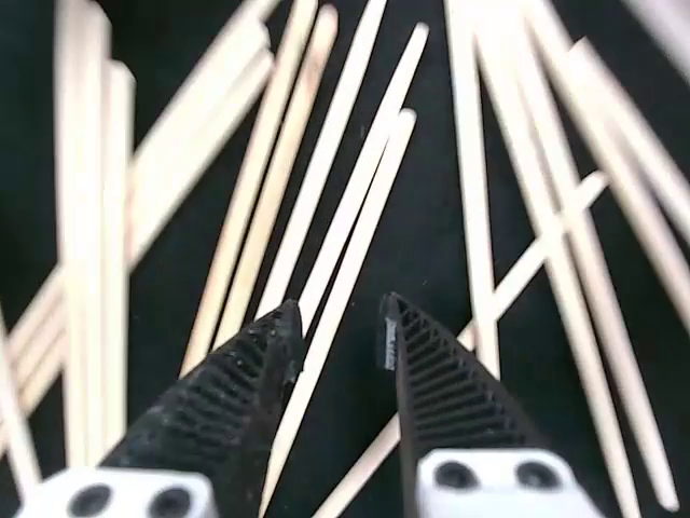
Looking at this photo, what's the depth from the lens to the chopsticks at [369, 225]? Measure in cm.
Around 14.6 cm.
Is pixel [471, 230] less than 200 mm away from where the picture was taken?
Yep.
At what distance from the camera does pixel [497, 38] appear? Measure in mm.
140 mm.
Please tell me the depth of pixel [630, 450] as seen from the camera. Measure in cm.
Close to 15.8 cm.
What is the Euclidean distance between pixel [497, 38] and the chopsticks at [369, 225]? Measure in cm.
Roughly 6.4 cm in a straight line.
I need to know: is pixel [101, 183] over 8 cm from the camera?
Yep.
